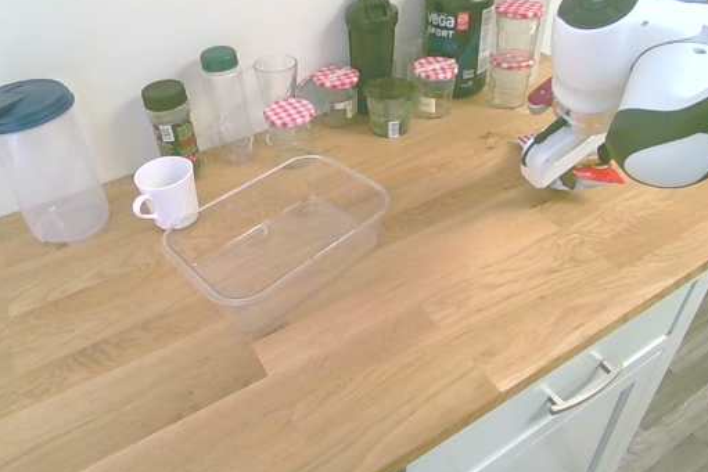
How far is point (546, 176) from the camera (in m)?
0.69
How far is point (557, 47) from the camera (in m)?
0.55
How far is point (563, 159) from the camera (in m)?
0.68
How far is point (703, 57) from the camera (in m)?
0.48
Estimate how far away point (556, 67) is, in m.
0.57
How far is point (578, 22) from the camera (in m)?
0.51
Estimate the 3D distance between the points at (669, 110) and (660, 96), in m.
0.02
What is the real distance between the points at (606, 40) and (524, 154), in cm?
17.5
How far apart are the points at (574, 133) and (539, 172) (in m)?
0.06
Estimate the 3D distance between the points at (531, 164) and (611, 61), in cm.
16.9
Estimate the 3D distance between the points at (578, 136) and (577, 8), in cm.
18.3
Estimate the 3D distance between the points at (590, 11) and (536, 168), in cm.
20.8
